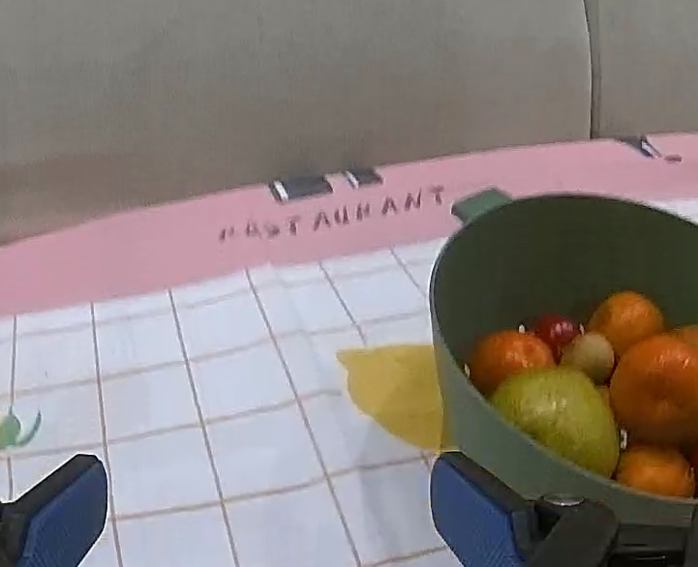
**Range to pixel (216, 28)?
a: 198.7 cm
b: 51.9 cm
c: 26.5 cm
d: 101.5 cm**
b

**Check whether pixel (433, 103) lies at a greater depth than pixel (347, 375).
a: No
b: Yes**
b

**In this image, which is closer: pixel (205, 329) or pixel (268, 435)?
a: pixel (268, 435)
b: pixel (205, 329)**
a

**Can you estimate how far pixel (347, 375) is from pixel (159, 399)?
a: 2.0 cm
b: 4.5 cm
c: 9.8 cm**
c

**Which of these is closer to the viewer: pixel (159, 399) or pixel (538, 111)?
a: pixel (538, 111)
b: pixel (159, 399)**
b

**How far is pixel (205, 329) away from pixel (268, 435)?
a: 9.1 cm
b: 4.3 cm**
a

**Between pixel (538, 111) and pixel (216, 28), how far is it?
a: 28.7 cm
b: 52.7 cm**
a

